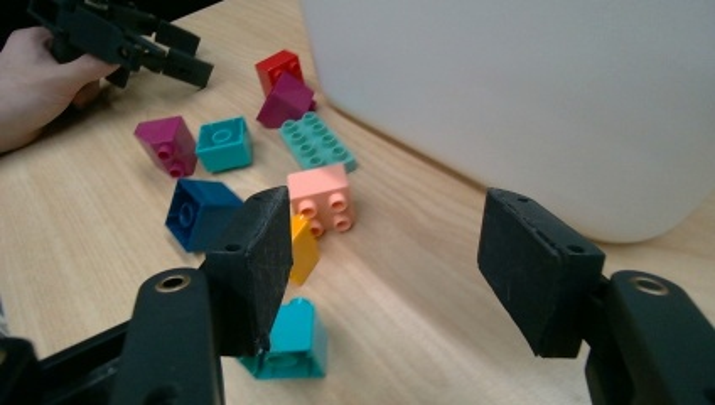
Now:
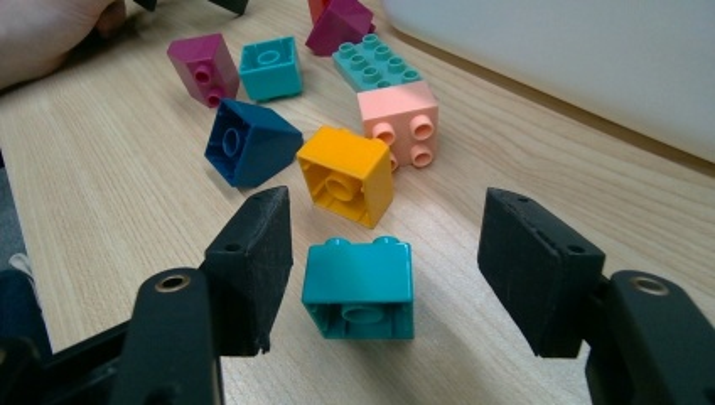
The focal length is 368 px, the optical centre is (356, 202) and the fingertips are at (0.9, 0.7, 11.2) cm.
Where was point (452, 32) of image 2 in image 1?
[372, 114]
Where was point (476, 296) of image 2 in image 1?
[377, 341]
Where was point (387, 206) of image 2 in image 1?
[313, 266]
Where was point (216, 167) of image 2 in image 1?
[175, 235]
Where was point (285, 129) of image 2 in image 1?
[231, 203]
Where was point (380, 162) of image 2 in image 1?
[303, 230]
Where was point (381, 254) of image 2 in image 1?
[293, 314]
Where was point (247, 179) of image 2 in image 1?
[200, 245]
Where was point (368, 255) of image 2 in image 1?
[285, 314]
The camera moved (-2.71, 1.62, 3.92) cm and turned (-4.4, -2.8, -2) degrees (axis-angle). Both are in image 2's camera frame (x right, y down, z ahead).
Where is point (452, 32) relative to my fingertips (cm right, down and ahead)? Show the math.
In image 1: (372, 114)
Lens distortion: small
With the camera's turn undone = (372, 114) rotated by (4.4, 2.8, 2) degrees = (394, 84)
Disparity in x = 394 − 452 = -58 px
Pixels from centre = 394 − 356 = 38 px
Depth = (focal length × move right − pixels from centre × move ahead) ÷ disparity = (368 × (-2.71) − 38 × 3.92) ÷ (-58) = (-997.28 − 148.96) ÷ (-58) = -1146.24 ÷ (-58) = 19.8 cm
Right of the camera = (x − centre x) × depth ÷ focal length = (452 − 356) × 19.8 ÷ 368 = 5.2 cm
Down from the camera = (y − centre y) × depth ÷ focal length = (32 − 202) × 19.8 ÷ 368 = -9.1 cm
From the fingertips = (right, down, depth) − fingertips = (5.2, -9.1, 19.8) − (0.9, 0.7, 11.2) = (4.3, -9.8, 8.6) cm
Between the fingers? no
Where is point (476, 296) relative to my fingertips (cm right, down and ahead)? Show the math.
In image 1: (377, 341)
Lens distortion: small
With the camera's turn undone = (377, 341) rotated by (4.4, 2.8, 2) degrees = (390, 311)
Disparity in x = 390 − 476 = -86 px
Pixels from centre = 390 − 356 = 34 px
Depth = (focal length × move right − pixels from centre × move ahead) ÷ disparity = (368 × (-2.71) − 34 × 3.92) ÷ (-86) = (-997.28 − 133.28) ÷ (-86) = -1130.56 ÷ (-86) = 13.1 cm
Right of the camera = (x − centre x) × depth ÷ focal length = (476 − 356) × 13.1 ÷ 368 = 4.3 cm
Down from the camera = (y − centre y) × depth ÷ focal length = (296 − 202) × 13.1 ÷ 368 = 3.3 cm
From the fingertips = (right, down, depth) − fingertips = (4.3, 3.3, 13.1) − (0.9, 0.7, 11.2) = (3.4, 2.6, 1.9) cm
Between the fingers? no
